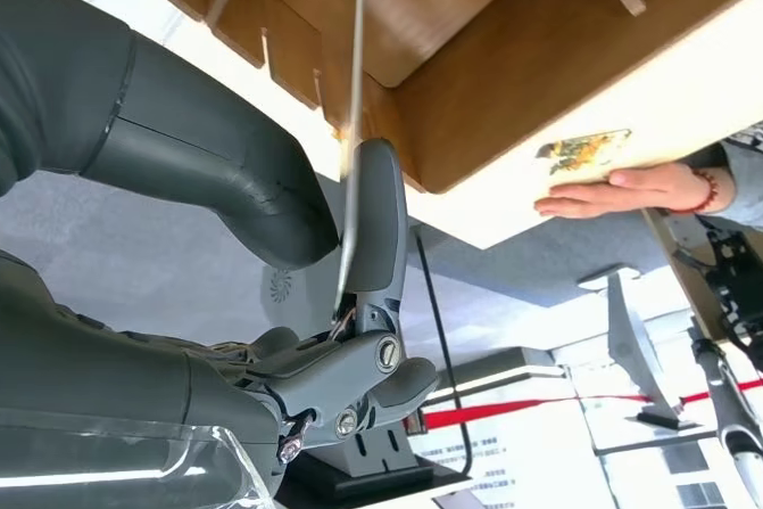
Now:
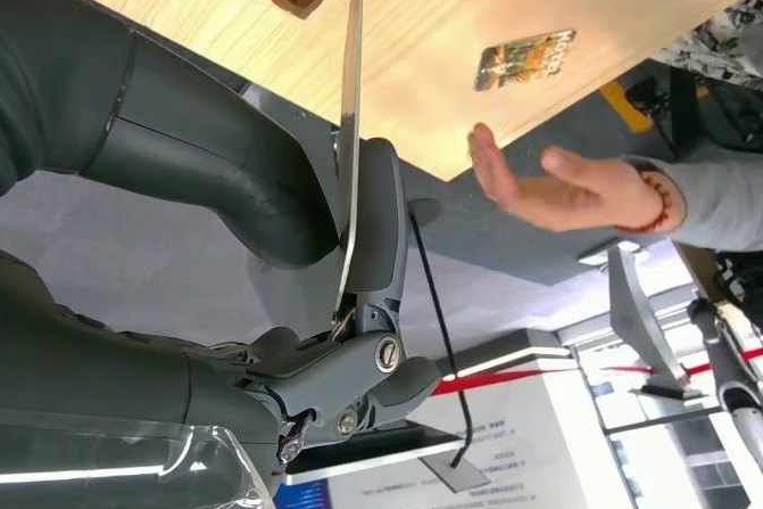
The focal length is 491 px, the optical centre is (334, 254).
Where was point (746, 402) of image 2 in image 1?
[748, 446]
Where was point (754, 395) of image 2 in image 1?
[756, 440]
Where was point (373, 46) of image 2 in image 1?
hidden
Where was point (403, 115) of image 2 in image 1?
[453, 198]
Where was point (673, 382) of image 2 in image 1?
[668, 410]
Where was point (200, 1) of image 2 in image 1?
[281, 109]
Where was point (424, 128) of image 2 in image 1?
[472, 207]
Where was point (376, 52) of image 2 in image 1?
hidden
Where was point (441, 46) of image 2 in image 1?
hidden
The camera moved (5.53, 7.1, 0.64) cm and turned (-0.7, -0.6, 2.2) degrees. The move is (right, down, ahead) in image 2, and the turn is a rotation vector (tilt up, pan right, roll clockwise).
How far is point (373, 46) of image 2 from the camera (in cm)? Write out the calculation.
Same point in image 1: hidden, so can't triangulate
Estimated depth ≈ 40.2 cm
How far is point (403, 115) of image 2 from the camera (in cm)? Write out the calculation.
Same point in image 1: (453, 198)
Lens distortion: small
Corrected for the turn = (453, 198) rotated by (0.7, 0.6, -2.2) degrees = (456, 187)
Disparity in y = 187 − 115 = 72 px
Pixels from centre = 187 − 254 = -67 px
Depth = (focal length × move down − pixels from centre × move ahead) / disparity = (491 × 7.1 − (-67) × 0.64) / 72 = (3486.1 − (-42.88)) / 72 = 3528.98 / 72 = 49.0 cm
